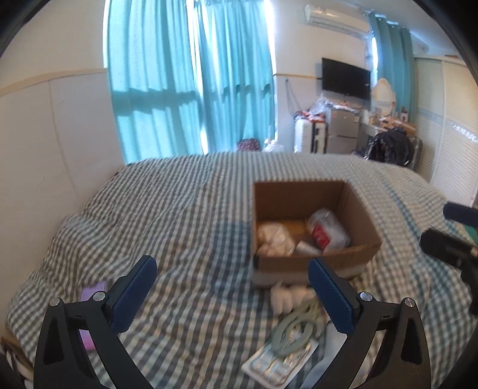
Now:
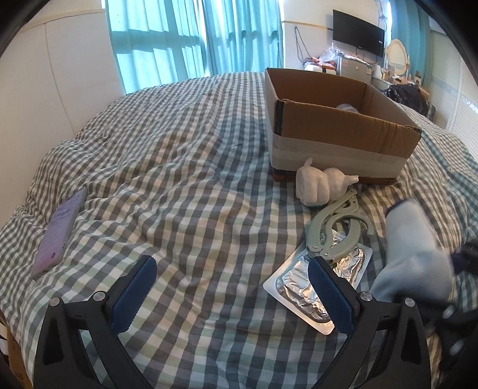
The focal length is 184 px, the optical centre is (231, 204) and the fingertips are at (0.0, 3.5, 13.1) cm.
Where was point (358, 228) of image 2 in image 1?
[310, 330]
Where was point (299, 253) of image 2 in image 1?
[266, 347]
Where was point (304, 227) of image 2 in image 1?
[271, 330]
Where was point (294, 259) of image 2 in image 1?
[262, 351]
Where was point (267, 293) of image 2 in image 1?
[244, 371]
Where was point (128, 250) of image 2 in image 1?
[155, 344]
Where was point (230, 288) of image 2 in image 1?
[222, 367]
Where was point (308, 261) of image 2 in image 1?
[269, 354]
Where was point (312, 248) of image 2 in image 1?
[274, 346]
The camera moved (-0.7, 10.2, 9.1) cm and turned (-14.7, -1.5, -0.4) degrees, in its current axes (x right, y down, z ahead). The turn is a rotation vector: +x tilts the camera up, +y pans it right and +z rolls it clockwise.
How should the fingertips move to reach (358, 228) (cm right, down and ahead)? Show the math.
Match in image 1: (310, 330)
Lens distortion: noticeable, but triangulation still works here
Without the rotation = (310, 330) rotated by (14.7, 1.5, 0.4) degrees = (305, 271)
Parallax in x = 305 - 358 = -53 px
Pixels from centre = 305 - 231 = 74 px
Depth = (focal length × move right - pixels from centre × move ahead) / parallax = (184 × (-0.7) - 74 × 9.1) / (-53) = (-128.8 - 673.4) / (-53) = -802.2 / (-53) = 15.1 cm
Right of the camera ≈ 12.6 cm
Down from the camera ≈ 2.4 cm
From the fingertips = (right, down, depth) - fingertips = (12.6, 2.4, 15.1) - (0.0, 3.5, 13.1) = (12.6, -1.1, 2.0) cm
Between the fingers? no
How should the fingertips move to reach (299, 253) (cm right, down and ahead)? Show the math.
Match in image 1: (266, 347)
Lens distortion: too large to triangulate
Estimated depth ≈ 14.8 cm
Right of the camera ≈ 5.9 cm
Down from the camera ≈ 4.2 cm
From the fingertips = (right, down, depth) - fingertips = (5.9, 4.2, 14.8) - (0.0, 3.5, 13.1) = (5.9, 0.7, 1.7) cm
Between the fingers? no
